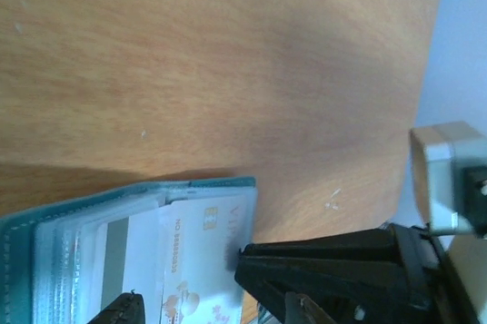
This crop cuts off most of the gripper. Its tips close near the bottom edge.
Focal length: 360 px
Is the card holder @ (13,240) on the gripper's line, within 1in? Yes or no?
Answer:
No
